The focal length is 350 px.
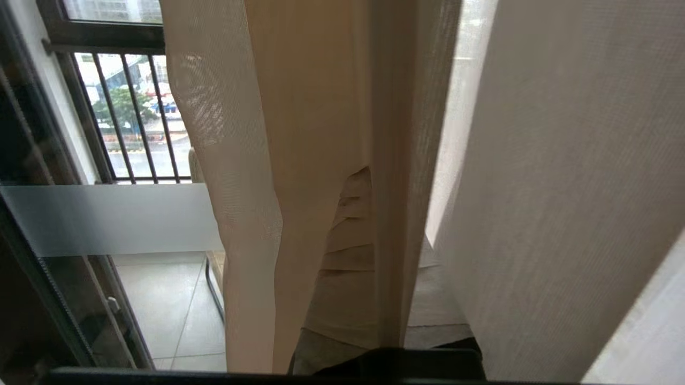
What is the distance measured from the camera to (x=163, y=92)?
1.73 metres
